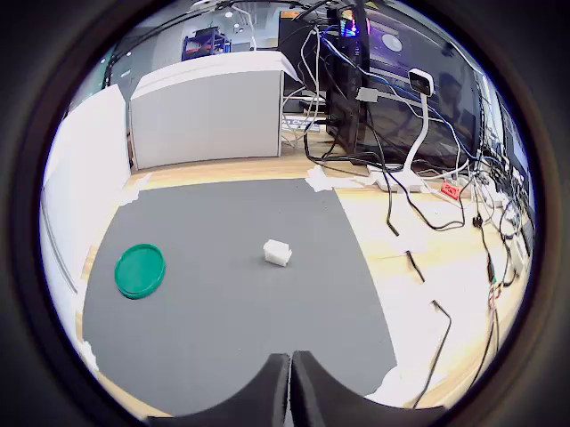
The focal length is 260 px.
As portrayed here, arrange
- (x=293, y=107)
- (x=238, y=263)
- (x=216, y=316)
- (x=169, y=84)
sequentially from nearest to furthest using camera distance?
(x=216, y=316) → (x=238, y=263) → (x=169, y=84) → (x=293, y=107)

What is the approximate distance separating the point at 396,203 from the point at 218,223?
27.7 centimetres

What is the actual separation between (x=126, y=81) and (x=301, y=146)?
167.36 inches

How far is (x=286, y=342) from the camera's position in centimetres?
20.2

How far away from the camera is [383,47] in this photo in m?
0.309

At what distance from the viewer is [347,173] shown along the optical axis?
447 millimetres

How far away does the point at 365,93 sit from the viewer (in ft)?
1.252

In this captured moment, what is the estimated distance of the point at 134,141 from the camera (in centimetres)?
41.8

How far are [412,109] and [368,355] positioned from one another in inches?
18.16

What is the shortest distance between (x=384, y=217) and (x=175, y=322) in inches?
12.25

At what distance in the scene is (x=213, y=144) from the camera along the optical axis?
1.511 ft

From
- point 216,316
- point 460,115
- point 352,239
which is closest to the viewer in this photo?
point 216,316

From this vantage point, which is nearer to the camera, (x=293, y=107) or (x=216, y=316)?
(x=216, y=316)

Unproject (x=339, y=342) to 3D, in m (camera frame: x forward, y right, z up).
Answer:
(0.201, 0.048, -0.113)

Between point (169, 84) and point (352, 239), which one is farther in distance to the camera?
point (169, 84)

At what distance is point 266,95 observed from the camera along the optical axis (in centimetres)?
40.4

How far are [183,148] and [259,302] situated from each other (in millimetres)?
367

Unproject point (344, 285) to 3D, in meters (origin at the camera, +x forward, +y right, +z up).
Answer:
(0.256, 0.060, -0.068)

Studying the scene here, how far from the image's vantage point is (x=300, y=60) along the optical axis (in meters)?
0.484

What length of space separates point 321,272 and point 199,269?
136mm

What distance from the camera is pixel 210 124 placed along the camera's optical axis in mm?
430

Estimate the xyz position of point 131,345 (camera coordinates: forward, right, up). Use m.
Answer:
(0.166, -0.167, -0.134)

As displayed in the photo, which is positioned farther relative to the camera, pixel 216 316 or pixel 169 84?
pixel 169 84
